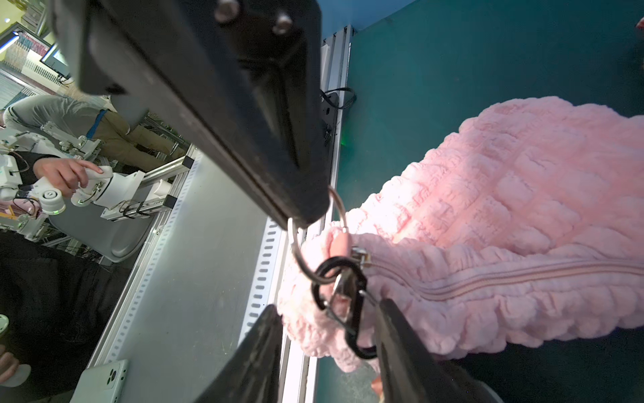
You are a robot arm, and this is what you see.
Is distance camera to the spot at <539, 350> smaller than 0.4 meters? yes
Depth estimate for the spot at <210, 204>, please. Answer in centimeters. 53.5 centimeters
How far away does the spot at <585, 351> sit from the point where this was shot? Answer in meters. 0.156 meters
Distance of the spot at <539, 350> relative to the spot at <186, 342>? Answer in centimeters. 45.0 centimeters
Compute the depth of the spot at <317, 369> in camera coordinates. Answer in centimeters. 24.4 centimeters
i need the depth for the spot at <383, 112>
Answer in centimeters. 36.1 centimeters
